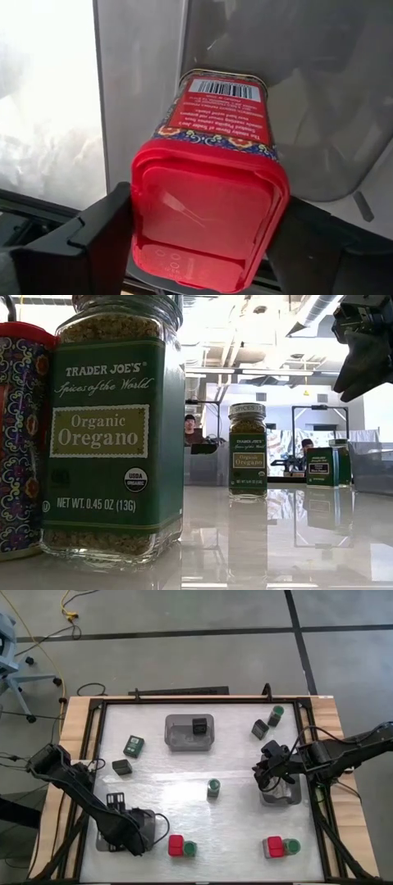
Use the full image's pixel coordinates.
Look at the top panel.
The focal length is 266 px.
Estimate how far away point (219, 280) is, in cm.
9.4
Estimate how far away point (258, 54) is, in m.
0.145
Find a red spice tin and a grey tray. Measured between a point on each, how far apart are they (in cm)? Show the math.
Red spice tin: at (211, 214), depth ≈ 7.9 cm
Grey tray: at (363, 97), depth ≈ 14.6 cm
Gap across the image ≈ 10.7 cm
Depth gap = 14.6 - 7.9 = 6.7 cm
Distance = sqrt(gap across the image^2 + depth gap^2) = sqrt(10.7^2 + 6.7^2) = 12.6 cm
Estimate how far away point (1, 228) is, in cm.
23.8
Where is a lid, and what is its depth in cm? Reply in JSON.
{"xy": [140, 217], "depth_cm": 8.6}
